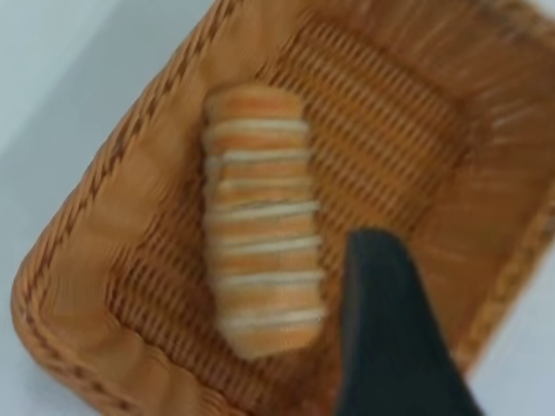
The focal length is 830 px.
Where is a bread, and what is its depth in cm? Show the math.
Location: (262, 205)
Endpoints: (250, 83), (272, 354)
Span in pixels = sqrt((272 - 250)**2 + (354 - 83)**2) = 272 px
Actual span ~ 14.8 cm
Depth = focal length * actual span / span in pixels = 830 * 14.8 / 272 = 45.2 cm
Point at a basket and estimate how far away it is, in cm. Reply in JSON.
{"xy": [458, 109], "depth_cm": 51.9}
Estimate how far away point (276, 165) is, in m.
0.461
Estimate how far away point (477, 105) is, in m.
0.511
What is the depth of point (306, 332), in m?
0.448
